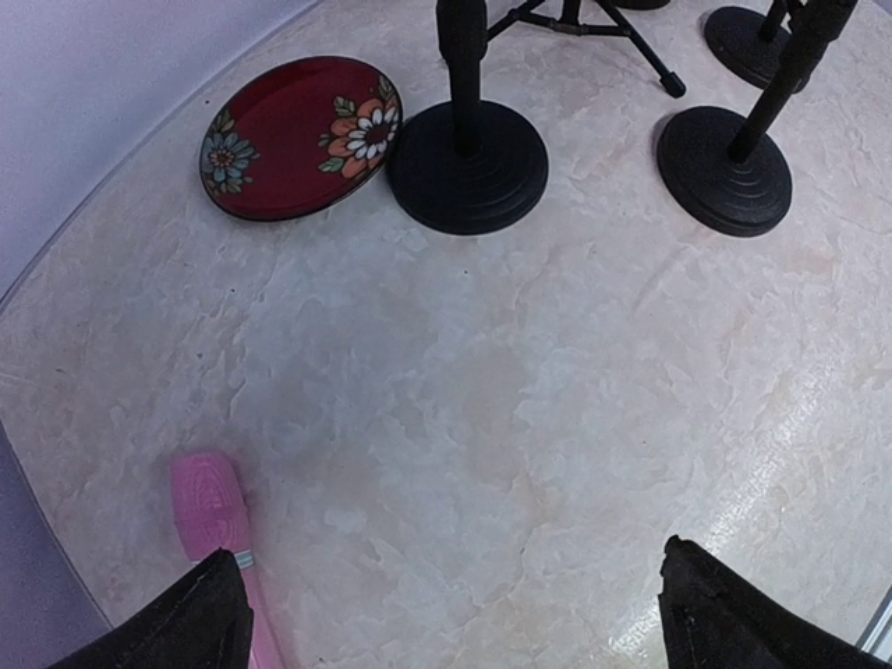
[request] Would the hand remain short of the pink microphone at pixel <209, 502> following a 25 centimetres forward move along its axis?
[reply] No
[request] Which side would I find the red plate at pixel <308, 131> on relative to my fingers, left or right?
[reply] left
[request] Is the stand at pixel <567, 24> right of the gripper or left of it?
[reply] Easy: right.
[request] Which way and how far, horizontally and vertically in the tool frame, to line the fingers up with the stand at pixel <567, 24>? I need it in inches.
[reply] The gripper should go 4.0 inches to the right and 6.6 inches up.
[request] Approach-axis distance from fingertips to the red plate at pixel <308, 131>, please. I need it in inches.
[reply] 12.3 inches ahead.
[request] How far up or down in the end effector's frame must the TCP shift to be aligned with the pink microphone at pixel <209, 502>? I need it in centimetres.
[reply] Shift 10.2 centimetres down.
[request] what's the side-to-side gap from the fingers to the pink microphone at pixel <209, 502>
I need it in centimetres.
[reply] Close to 13.2 centimetres to the left.
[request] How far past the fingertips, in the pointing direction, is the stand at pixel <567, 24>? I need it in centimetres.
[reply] 36.1 centimetres.
